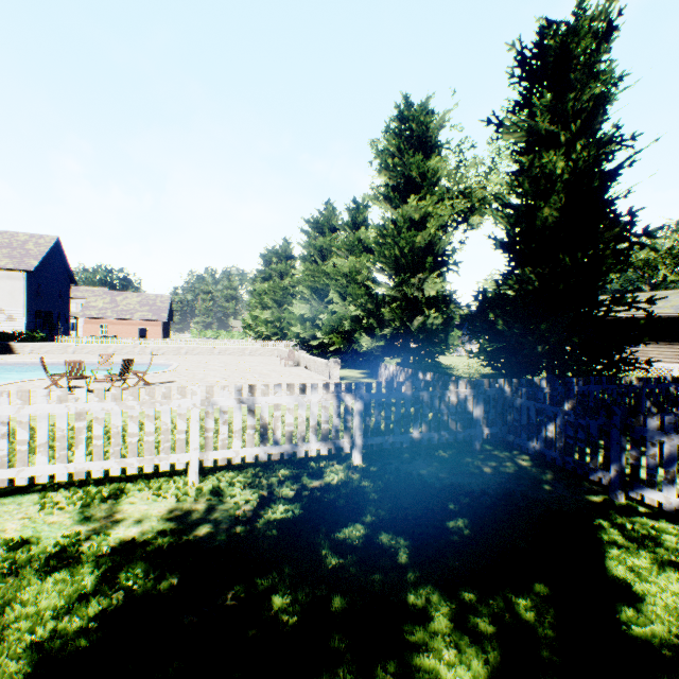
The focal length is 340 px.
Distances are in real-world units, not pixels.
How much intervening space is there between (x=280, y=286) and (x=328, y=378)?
21273mm

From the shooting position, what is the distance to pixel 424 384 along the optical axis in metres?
6.51

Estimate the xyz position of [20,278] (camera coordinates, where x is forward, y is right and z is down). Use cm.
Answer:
(3048, -2863, -548)

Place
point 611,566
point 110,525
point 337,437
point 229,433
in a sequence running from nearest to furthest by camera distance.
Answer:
point 611,566, point 110,525, point 337,437, point 229,433

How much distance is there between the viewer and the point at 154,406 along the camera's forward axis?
486 centimetres

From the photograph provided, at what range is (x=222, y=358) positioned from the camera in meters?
26.3

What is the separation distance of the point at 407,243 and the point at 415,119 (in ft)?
17.6

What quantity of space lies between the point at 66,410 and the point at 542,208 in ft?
37.4

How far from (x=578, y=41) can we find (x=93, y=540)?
1580 centimetres

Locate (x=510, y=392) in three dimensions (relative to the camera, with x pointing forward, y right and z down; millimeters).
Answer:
(7141, 3604, 1105)

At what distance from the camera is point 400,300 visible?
646 inches

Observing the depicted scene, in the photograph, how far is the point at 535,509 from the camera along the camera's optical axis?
4.62 m

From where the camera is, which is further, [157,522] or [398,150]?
[398,150]

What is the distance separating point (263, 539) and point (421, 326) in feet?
40.8

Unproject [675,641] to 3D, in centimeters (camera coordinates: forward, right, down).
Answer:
(265, 262, 235)

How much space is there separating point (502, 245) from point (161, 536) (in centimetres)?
1108

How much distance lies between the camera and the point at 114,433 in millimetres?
4738

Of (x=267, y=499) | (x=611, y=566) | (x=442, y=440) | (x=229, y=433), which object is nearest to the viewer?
(x=611, y=566)

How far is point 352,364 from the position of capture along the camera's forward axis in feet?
71.8

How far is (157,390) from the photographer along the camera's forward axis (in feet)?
39.2

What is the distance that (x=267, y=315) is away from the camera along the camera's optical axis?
117 feet
